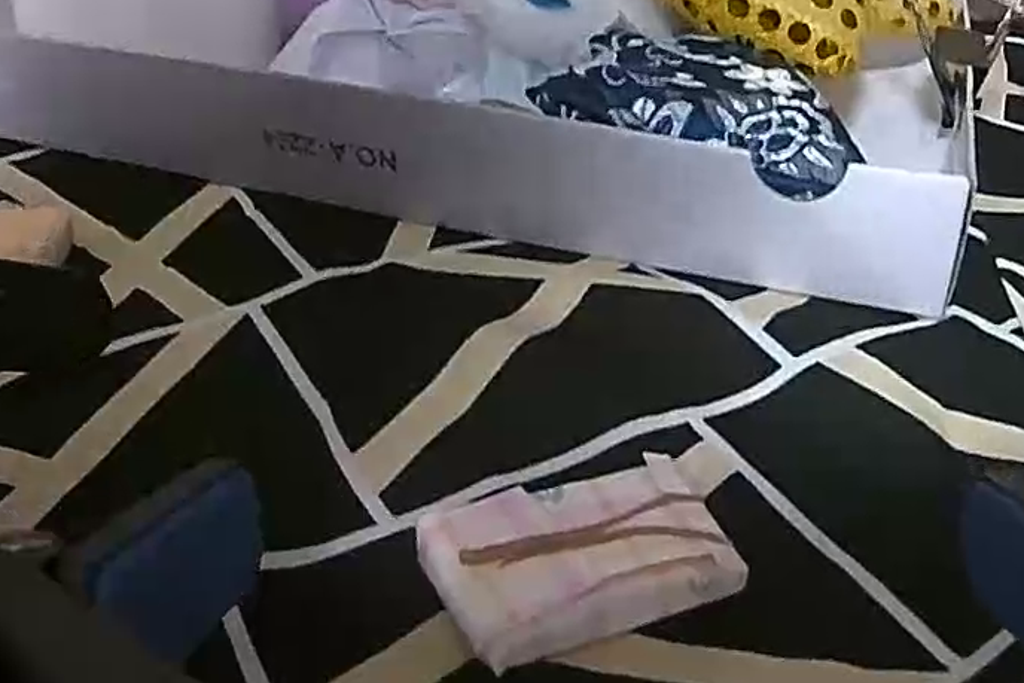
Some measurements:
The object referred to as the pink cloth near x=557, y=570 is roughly 0.04 metres long.
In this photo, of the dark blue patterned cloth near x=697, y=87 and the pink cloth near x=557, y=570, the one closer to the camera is the pink cloth.
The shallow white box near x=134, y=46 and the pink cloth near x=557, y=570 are 0.21 metres apart.
